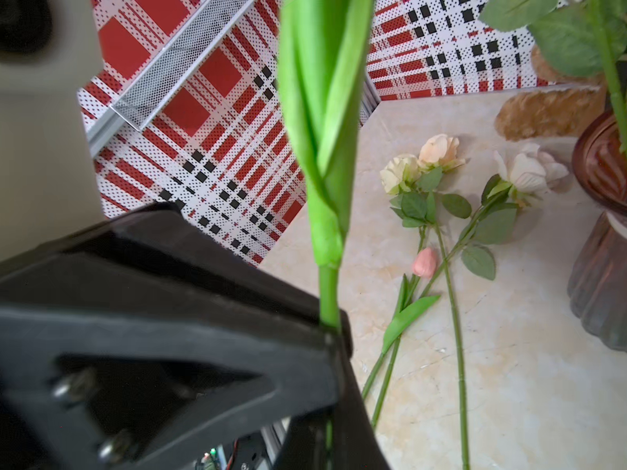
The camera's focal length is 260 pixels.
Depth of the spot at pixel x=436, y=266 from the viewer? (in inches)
roughly 15.7 in

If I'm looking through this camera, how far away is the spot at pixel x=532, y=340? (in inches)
roughly 11.5 in

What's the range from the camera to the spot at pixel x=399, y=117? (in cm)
roughly 67.8 cm

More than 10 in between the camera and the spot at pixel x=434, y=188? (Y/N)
Y

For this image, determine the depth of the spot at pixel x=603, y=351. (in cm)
roughly 25.3 cm

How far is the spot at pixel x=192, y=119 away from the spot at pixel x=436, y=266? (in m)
roughly 0.578 m

